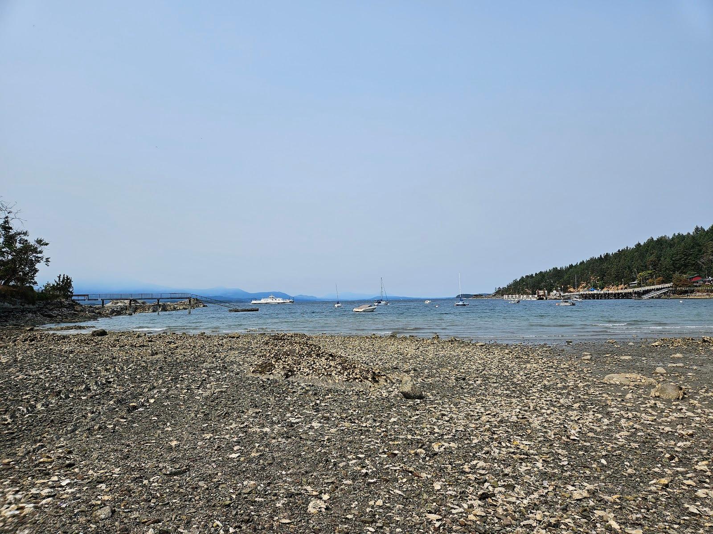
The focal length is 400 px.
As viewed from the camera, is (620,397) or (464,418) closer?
(464,418)

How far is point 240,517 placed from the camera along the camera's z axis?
6281 millimetres

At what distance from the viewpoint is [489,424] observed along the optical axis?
34.3 ft

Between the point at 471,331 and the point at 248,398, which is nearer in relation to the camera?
the point at 248,398

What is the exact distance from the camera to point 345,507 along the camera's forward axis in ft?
21.6

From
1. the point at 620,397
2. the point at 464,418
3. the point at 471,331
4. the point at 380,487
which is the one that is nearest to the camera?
the point at 380,487

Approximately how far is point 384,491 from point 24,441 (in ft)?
27.9

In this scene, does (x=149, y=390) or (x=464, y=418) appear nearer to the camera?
(x=464, y=418)

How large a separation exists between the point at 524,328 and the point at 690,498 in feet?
136

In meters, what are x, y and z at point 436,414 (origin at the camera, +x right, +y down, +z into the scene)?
(2.27, 4.22, 11.45)

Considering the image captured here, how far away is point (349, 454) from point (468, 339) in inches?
1113

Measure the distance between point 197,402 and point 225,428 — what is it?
274 cm

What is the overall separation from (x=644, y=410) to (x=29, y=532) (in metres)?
14.5

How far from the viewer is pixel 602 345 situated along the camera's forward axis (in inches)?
1136

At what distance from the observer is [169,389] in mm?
13812

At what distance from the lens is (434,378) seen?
55.4ft

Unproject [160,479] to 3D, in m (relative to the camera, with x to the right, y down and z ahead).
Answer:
(-3.69, 4.00, 7.54)

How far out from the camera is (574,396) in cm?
1363

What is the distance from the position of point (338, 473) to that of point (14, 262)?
7886cm

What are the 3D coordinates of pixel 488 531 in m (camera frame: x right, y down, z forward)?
(1.96, 3.93, 5.95)

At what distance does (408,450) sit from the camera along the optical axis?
8.83m

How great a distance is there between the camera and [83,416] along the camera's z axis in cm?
1105

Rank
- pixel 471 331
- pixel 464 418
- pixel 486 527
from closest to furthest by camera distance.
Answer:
1. pixel 486 527
2. pixel 464 418
3. pixel 471 331
